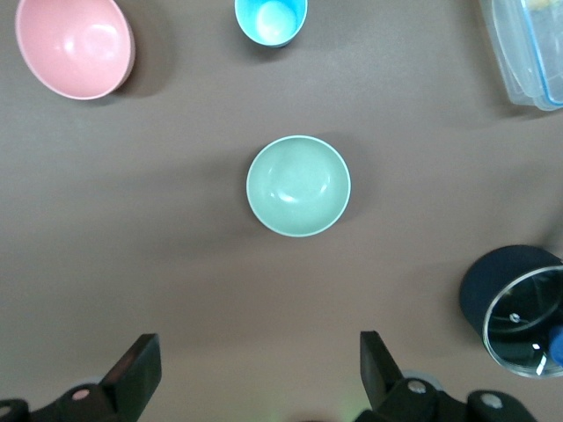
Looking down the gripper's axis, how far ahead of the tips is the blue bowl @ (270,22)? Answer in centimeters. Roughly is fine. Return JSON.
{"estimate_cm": 30}

